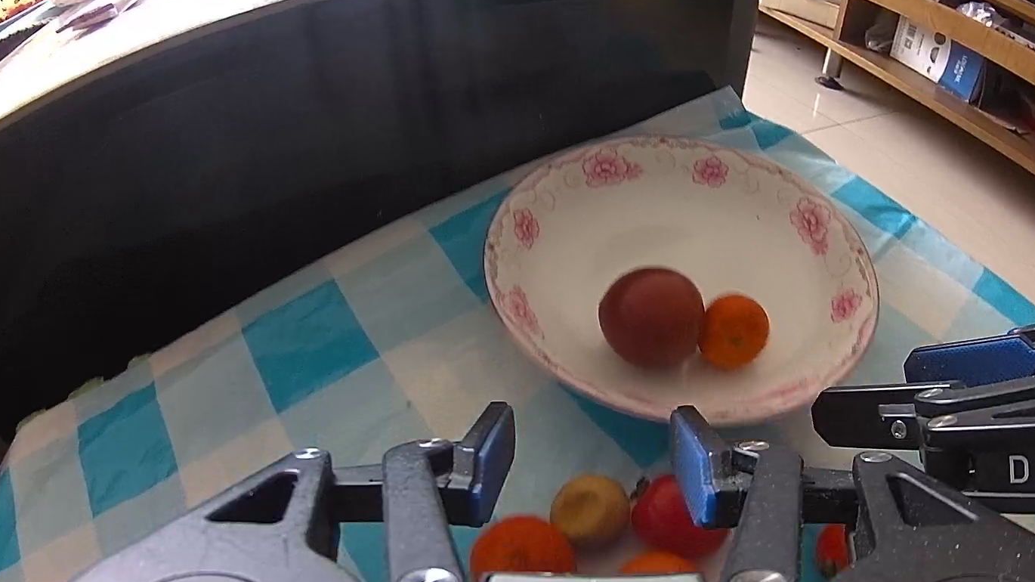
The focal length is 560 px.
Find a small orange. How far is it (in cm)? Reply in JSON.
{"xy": [736, 329], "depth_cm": 22.6}
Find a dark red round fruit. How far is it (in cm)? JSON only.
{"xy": [652, 315], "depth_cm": 21.5}
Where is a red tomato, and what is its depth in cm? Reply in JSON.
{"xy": [664, 523], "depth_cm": 17.5}
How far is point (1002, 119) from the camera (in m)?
0.888
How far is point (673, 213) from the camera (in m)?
0.303
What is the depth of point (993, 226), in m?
0.825
